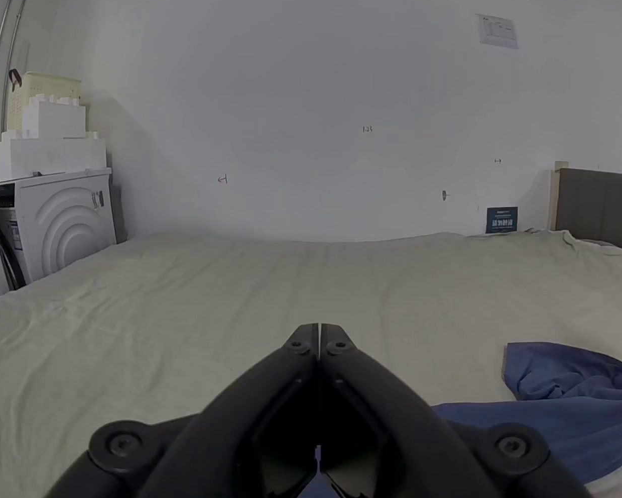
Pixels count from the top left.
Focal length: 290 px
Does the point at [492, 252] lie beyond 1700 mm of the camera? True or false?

False

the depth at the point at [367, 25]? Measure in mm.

937

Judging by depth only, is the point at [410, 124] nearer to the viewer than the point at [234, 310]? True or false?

False

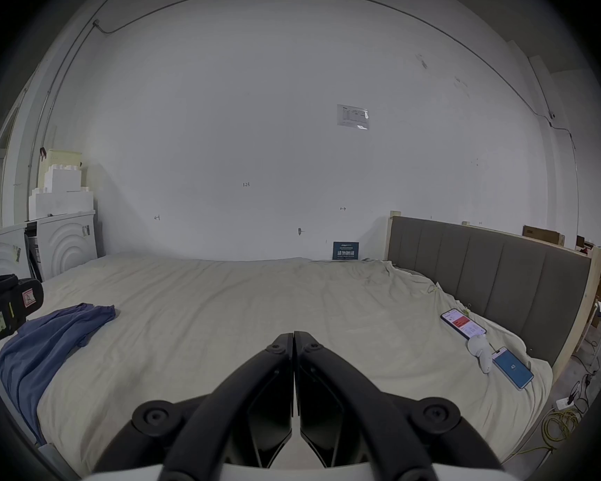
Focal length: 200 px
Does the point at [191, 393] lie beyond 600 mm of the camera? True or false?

False

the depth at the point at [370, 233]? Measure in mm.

1278

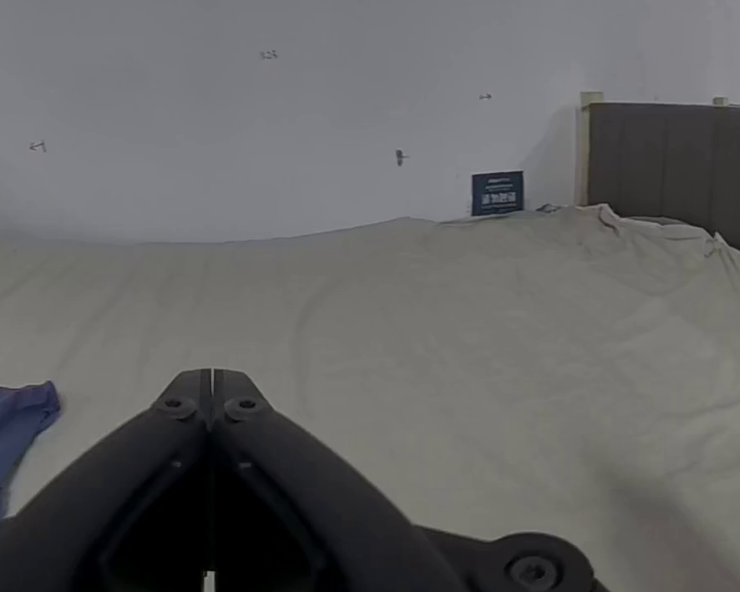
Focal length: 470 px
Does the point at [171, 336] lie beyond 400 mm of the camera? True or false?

True

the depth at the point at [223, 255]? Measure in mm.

999

